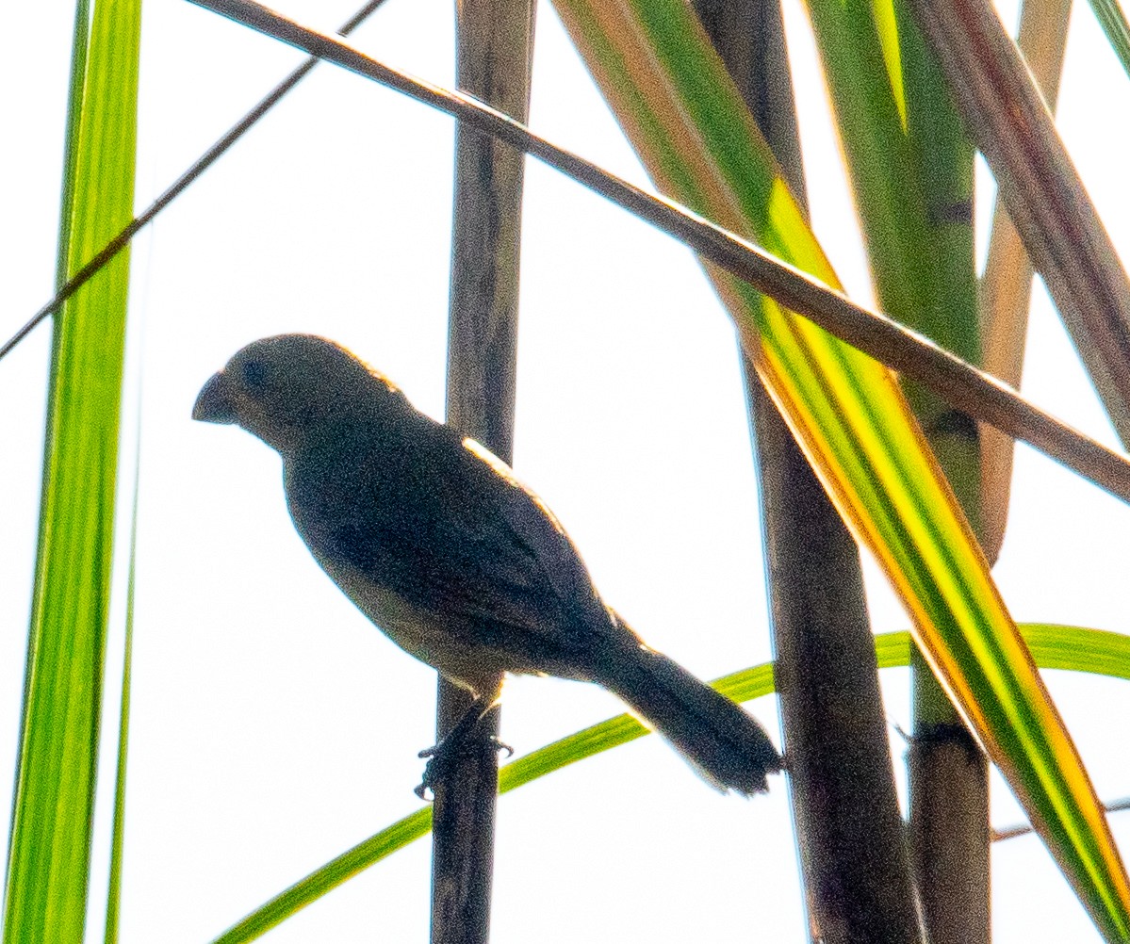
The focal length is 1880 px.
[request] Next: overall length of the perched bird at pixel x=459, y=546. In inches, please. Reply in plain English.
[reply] I'd guess 4.2 inches.
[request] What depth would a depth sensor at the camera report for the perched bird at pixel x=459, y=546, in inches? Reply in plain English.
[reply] That's 11.5 inches.
